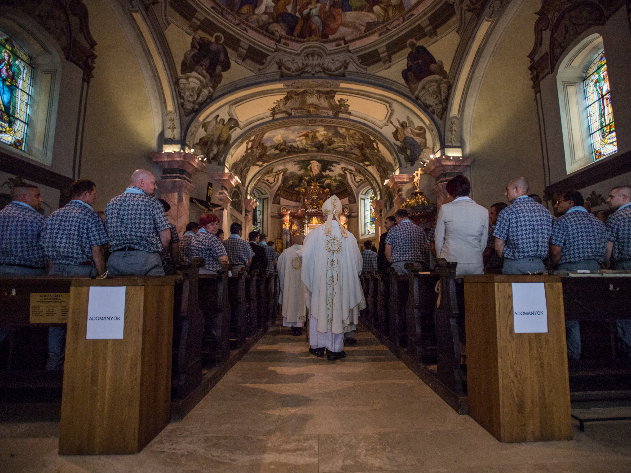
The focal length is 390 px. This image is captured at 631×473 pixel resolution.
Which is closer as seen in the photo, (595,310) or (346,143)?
(595,310)

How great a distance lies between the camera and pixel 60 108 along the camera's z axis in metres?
7.43

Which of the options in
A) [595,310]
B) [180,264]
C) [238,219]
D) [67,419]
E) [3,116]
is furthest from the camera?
[238,219]

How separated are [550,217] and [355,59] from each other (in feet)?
30.8

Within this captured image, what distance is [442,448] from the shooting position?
6.47 feet

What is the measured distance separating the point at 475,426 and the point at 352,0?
1123cm

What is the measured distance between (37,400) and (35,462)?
3.57ft

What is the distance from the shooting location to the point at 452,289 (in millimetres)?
2868

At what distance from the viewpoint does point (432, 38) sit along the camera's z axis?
9955 mm

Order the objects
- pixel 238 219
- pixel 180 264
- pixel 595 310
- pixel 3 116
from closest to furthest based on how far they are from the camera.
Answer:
pixel 595 310 → pixel 180 264 → pixel 3 116 → pixel 238 219

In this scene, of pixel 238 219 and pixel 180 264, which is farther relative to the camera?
pixel 238 219

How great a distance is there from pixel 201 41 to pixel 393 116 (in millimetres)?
6012

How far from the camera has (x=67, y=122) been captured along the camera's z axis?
760 centimetres

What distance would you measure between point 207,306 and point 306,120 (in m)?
11.2

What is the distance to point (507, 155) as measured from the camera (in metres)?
9.07

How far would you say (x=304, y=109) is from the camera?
13.1m

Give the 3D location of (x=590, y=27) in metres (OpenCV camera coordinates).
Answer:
(4.65, -3.53, 6.38)

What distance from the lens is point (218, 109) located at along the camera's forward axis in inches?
455

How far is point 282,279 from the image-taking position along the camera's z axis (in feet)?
21.8

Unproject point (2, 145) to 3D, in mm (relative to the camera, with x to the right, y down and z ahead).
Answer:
(-5046, -1474, 6433)

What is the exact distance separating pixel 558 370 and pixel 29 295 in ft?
10.8

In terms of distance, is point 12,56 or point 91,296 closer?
point 91,296

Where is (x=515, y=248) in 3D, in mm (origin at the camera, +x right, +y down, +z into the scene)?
(1603, 94, 3046)
